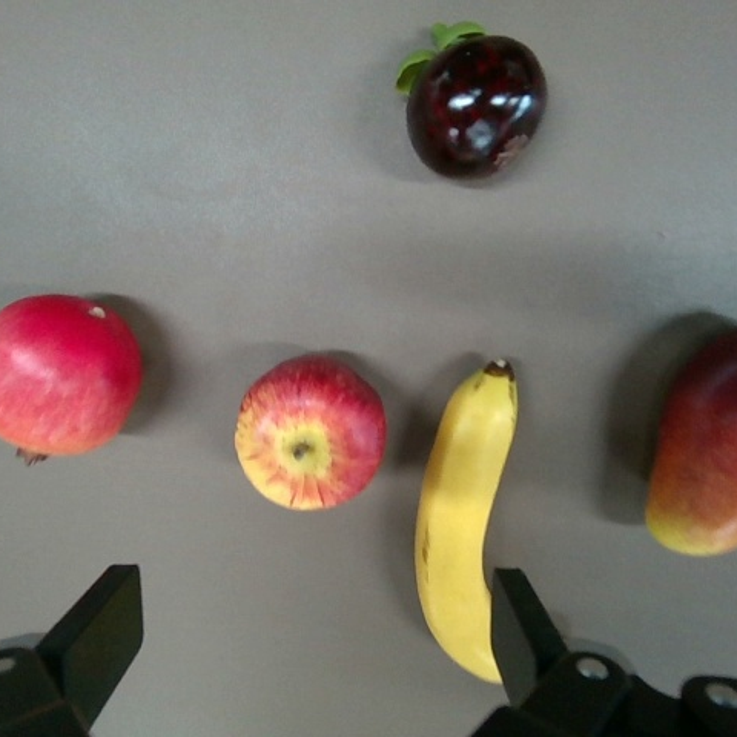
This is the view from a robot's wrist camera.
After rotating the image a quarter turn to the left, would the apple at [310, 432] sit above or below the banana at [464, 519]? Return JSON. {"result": "below"}
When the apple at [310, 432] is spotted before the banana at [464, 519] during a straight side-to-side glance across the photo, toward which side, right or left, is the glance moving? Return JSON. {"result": "right"}
